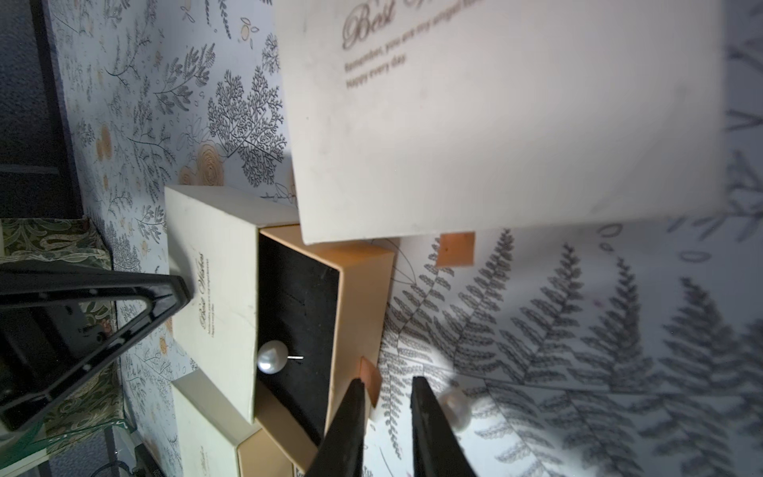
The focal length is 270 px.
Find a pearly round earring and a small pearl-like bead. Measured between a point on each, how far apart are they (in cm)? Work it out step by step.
Pearly round earring: at (274, 356), depth ~ 12.0 cm
Small pearl-like bead: at (454, 403), depth ~ 9.9 cm
Offset in the image plane ~ 7.6 cm
Depth offset = 12.0 - 9.9 = 2.1 cm
Distance = sqrt(offset in the image plane**2 + depth offset**2) = sqrt(7.6**2 + 2.1**2) = 7.9 cm
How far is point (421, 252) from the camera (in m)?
0.10
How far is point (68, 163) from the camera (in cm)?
47.4
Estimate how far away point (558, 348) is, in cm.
8.1
